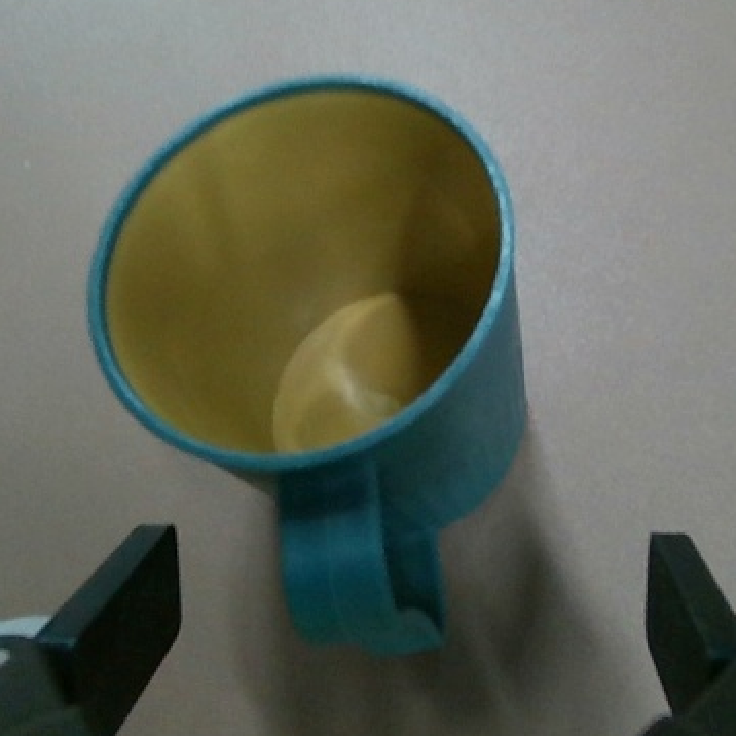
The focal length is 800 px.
Locate the cup and estimate the distance from the camera (meters). (313, 307), 0.233 metres
